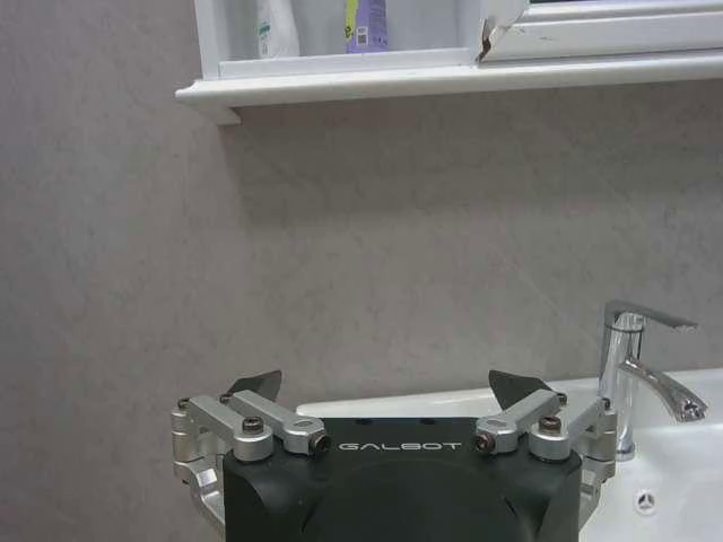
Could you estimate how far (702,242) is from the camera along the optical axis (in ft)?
1.921

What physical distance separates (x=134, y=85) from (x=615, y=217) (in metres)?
0.629

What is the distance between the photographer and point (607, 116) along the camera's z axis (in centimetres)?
55.4

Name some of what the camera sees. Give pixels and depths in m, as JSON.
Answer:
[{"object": "facial cleanser", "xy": [276, 28], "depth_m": 0.459}]

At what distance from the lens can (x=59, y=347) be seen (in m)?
0.590

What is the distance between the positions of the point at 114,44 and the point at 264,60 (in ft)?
0.749

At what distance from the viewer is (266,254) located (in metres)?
0.573

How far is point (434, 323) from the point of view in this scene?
0.593 metres

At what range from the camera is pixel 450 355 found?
0.601 metres

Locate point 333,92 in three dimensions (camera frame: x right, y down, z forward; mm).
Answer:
(-28, -180, 432)

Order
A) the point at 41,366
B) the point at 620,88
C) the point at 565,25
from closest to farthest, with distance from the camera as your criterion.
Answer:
the point at 565,25 → the point at 620,88 → the point at 41,366

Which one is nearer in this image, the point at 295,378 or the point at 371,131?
the point at 371,131

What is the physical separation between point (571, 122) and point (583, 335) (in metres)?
0.282

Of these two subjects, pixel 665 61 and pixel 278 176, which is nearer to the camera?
pixel 665 61

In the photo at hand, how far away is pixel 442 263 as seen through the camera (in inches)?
22.82

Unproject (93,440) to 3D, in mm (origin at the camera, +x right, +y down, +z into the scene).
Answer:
(-375, 230, 613)

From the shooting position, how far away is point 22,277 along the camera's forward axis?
1.884 ft

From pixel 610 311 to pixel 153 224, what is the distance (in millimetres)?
569
